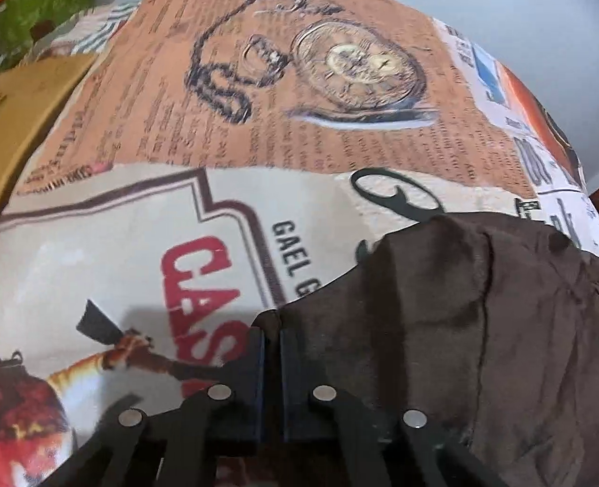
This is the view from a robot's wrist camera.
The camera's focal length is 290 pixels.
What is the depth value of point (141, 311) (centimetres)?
I'd estimate 12.4 centimetres.

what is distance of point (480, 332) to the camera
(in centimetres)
Somewhere near 10.1 centimetres.

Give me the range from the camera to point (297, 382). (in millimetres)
That's 79 millimetres.

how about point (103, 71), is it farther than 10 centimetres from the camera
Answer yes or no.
Yes

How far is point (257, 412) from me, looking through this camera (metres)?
Point (257, 412) sits about 0.066 metres away.

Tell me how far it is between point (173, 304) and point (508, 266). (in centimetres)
Roughly 17.1 centimetres in a straight line.

